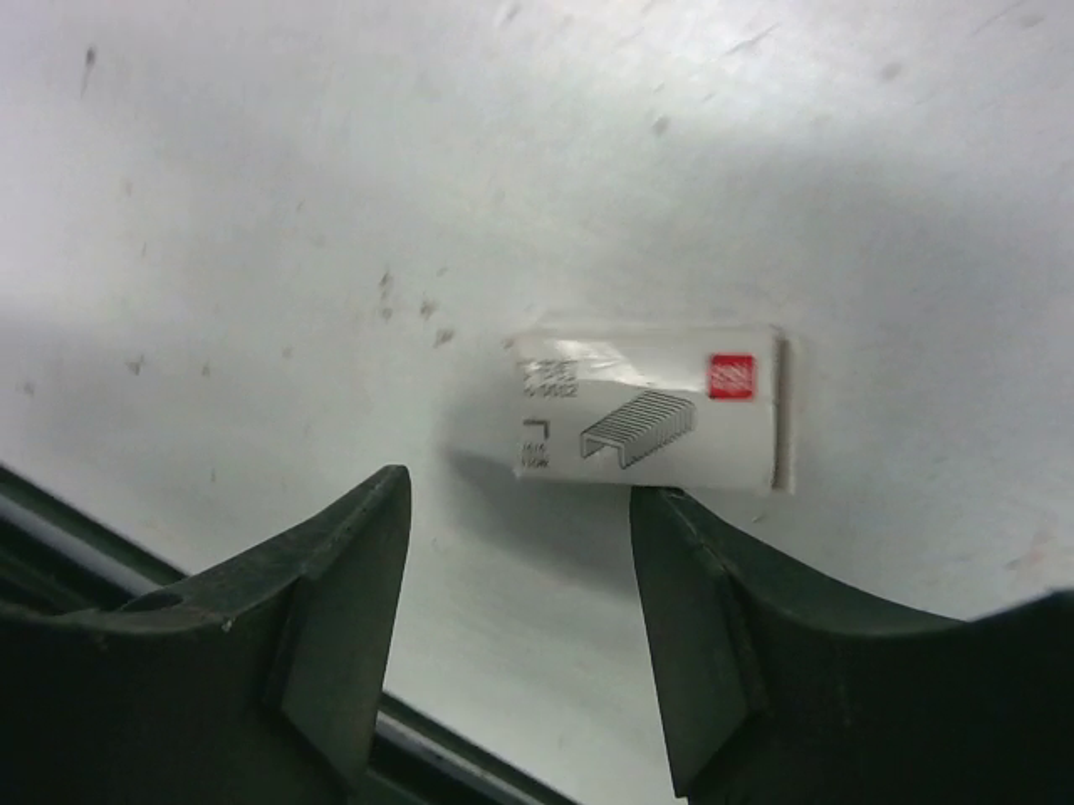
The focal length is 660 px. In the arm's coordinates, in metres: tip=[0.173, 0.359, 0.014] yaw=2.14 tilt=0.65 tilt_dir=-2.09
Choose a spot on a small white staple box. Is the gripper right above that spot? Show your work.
Small white staple box: pixel (650, 403)
Going straight down, the gripper lands at: (535, 466)
Error right in the image: about 0.029 m
Error up in the image: about 0.024 m
Image right, in the arm's axes = (cos(yaw), sin(yaw)) = (cos(2.14), sin(2.14)) = (-0.539, 0.842)
Image up, in the arm's axes = (-sin(yaw), cos(yaw)) = (-0.842, -0.539)
Move = error right * image right + error up * image up = 0.029 * (-0.539, 0.842) + 0.024 * (-0.842, -0.539) = (-0.036, 0.011) m
Target = tip + move = (0.173, 0.359) + (-0.036, 0.011) = (0.137, 0.370) m
Length of the move = sqrt((-0.036)^2 + 0.011^2) = 0.038 m
Lined up (within 0.02 m)? 0.038 >= 0.02, so no
